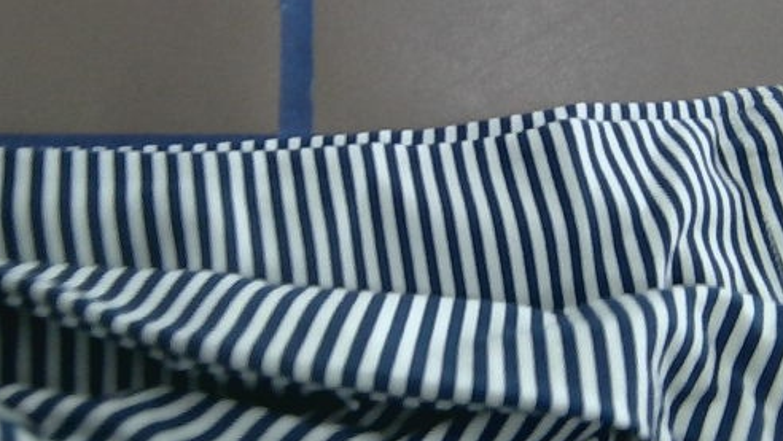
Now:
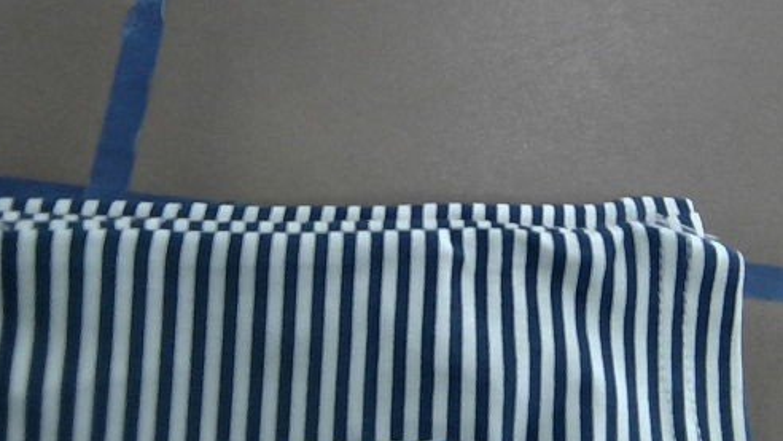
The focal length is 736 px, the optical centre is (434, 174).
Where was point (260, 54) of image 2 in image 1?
[397, 13]
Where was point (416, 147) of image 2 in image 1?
[542, 72]
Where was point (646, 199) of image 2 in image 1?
[742, 90]
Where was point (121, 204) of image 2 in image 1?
[320, 137]
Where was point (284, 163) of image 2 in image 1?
[436, 96]
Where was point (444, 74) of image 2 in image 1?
[552, 11]
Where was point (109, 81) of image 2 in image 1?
[278, 47]
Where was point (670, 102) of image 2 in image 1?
[745, 14]
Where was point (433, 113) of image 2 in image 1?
[550, 44]
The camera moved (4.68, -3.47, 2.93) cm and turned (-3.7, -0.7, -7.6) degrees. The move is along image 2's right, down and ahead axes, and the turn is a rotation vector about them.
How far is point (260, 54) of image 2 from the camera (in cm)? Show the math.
In image 1: (397, 13)
Lens distortion: small
With the camera's turn undone = (397, 13) rotated by (3.7, 0.7, 7.6) degrees = (431, -40)
Shift in x = 431 − 260 = 171 px
Pixels from centre = 431 − 434 = -3 px
Depth = (focal length × move right − pixels from centre × move ahead) / shift = (736 × 4.68 − (-3) × 2.93) / 171 = (3444.48 − (-8.79)) / 171 = 3453.27 / 171 = 20.2 cm
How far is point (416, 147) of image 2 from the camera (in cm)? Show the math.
In image 1: (542, 72)
Lens distortion: small
With the camera's turn undone = (542, 72) rotated by (3.7, 0.7, 7.6) degrees = (568, 39)
Shift in x = 568 − 416 = 152 px
Pixels from centre = 568 − 434 = 134 px
Depth = (focal length × move right − pixels from centre × move ahead) / shift = (736 × 4.68 − 134 × 2.93) / 152 = (3444.48 − 392.62) / 152 = 3051.86 / 152 = 20.1 cm
